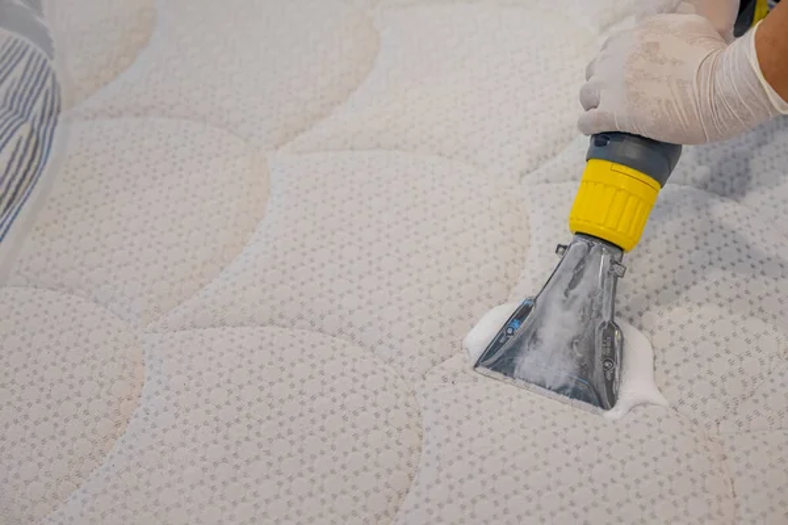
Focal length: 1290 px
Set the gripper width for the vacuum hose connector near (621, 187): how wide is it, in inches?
2.4 in
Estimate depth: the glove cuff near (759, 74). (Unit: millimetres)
970 mm
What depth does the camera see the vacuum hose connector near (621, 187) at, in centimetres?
101.0 cm
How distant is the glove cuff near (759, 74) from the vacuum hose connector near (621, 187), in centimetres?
13.3 cm
